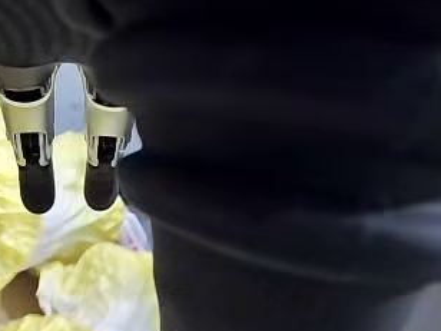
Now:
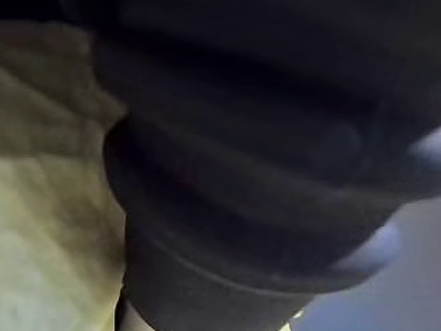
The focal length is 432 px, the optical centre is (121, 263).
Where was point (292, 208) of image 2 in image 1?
on the gripper
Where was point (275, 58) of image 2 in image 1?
on the gripper
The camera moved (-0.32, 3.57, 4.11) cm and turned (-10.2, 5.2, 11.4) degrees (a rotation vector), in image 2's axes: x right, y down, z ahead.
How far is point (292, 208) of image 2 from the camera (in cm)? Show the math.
Match in image 1: it moves with the camera, so can't triangulate
Estimated depth ~ 5.7 cm
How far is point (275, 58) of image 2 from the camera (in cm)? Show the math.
Match in image 1: it moves with the camera, so can't triangulate
Estimated depth ~ 4.9 cm
